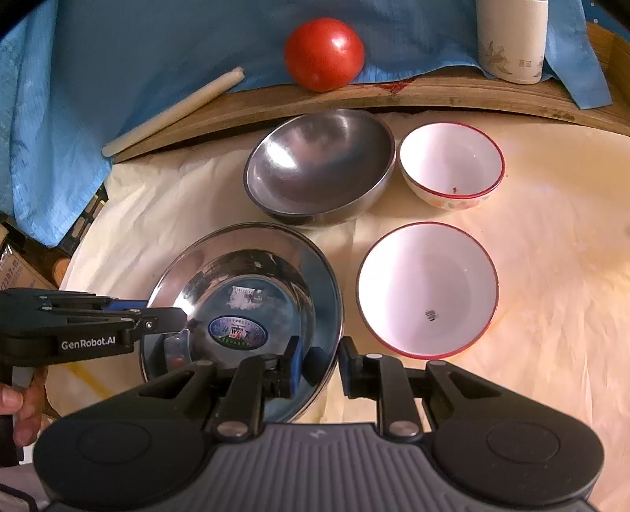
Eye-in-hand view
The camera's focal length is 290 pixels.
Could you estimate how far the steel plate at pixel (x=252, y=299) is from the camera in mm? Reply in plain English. About 194 millimetres from the camera.
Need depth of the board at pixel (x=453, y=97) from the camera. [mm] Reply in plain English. Estimated at 190 millimetres.
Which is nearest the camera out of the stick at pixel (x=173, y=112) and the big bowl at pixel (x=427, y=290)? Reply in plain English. The big bowl is closest.
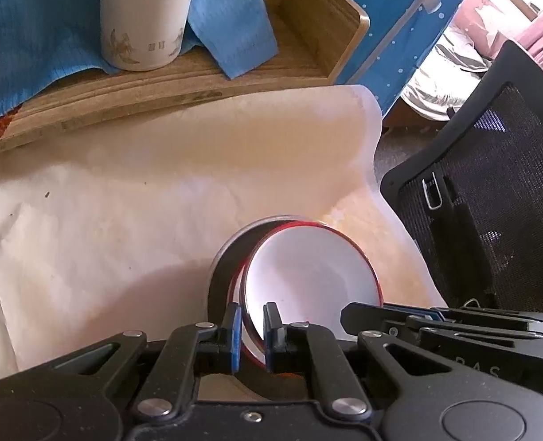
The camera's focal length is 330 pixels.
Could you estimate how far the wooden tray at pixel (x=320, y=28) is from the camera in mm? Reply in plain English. About 272 millimetres from the camera.
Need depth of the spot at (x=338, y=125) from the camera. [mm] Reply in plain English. Estimated at 280 millimetres.
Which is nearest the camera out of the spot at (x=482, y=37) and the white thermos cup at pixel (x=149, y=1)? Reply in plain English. The white thermos cup at pixel (x=149, y=1) is closest.
